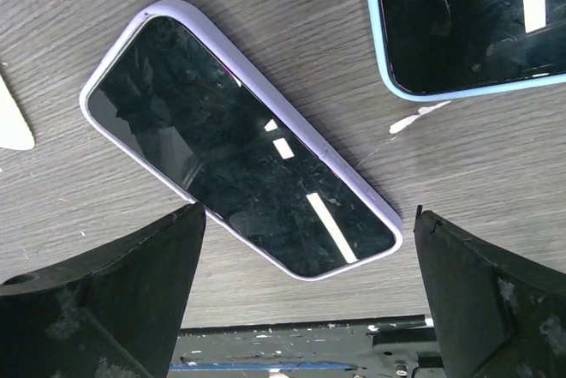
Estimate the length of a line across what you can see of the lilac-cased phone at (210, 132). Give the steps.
Physical size ≈ 15.4 cm
Edge pixels: (117, 39), (348, 270)
Size in pixels = √((348 - 117)² + (270 - 39)²) = 327 px
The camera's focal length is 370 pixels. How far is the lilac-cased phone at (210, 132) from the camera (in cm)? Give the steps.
Depth = focal length · physical size / size in pixels = 370 · 15.4 / 327 = 17.4 cm
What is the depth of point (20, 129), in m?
0.19
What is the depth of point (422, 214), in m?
0.14
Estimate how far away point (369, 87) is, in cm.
14.4
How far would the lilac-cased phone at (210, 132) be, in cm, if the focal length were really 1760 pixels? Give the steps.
Depth = focal length · physical size / size in pixels = 1760 · 15.4 / 327 = 82.9 cm
